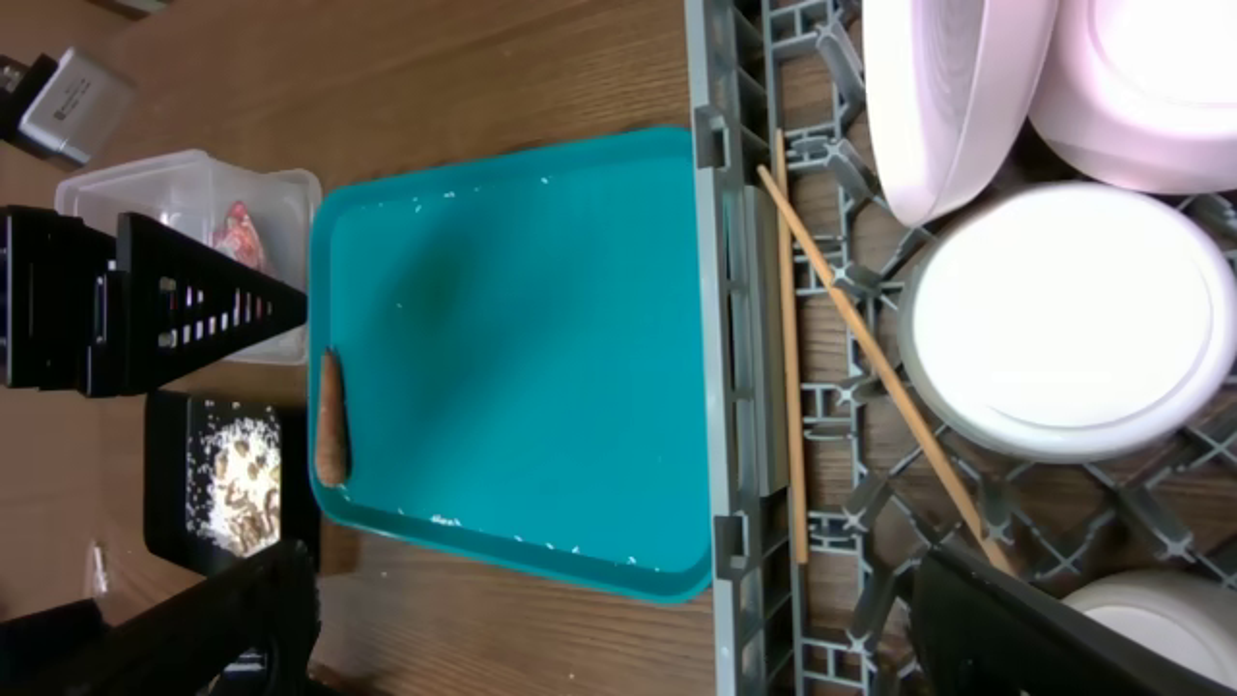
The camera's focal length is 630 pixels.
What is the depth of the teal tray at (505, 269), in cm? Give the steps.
True span: about 30.3 cm
Edges: (498, 157), (514, 567)
Span in the image = sqrt((514 - 498)^2 + (567 - 157)^2) = 410 px
Distance from the camera = focal length * true span / span in the image = 630 * 30.3 / 410 = 46.6 cm
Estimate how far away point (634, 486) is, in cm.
42.1
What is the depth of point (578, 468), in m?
0.45
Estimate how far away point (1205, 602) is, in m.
0.23
